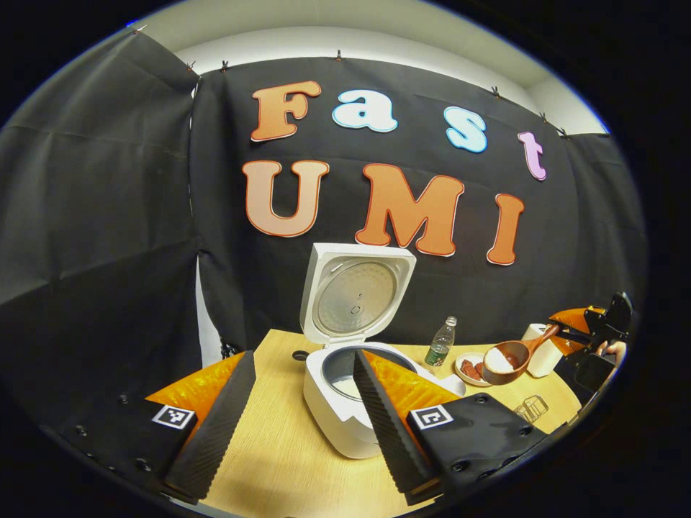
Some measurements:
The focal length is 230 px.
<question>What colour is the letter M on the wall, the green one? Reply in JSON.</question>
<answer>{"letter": "M", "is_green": false, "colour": "orange"}</answer>
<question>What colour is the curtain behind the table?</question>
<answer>Black</answer>
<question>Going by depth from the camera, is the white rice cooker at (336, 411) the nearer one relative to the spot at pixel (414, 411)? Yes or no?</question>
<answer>no</answer>
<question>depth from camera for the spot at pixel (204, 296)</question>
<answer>about 0.859 m</answer>
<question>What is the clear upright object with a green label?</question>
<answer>It is a plastic bottle.</answer>
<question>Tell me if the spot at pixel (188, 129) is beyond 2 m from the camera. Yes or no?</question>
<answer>no</answer>
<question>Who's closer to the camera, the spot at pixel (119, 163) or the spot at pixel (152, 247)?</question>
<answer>the spot at pixel (119, 163)</answer>
